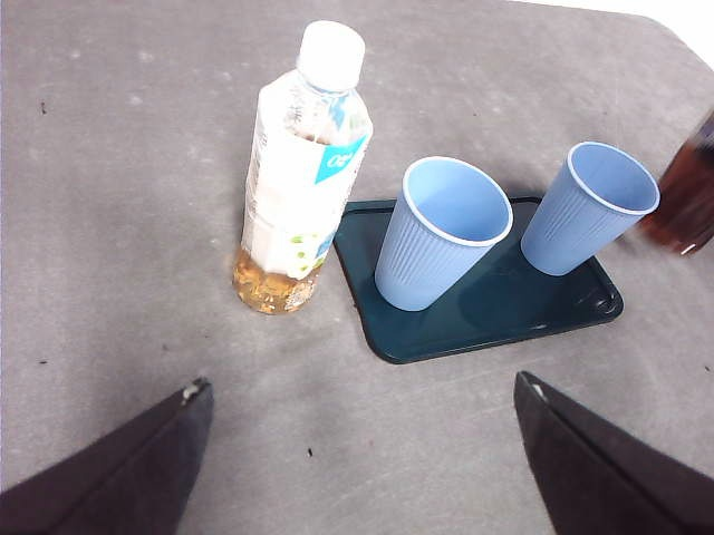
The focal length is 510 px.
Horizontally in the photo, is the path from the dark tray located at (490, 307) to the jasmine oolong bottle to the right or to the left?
left
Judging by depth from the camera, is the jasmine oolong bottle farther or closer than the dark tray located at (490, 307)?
closer
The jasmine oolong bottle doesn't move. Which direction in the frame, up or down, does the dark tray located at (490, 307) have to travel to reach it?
up
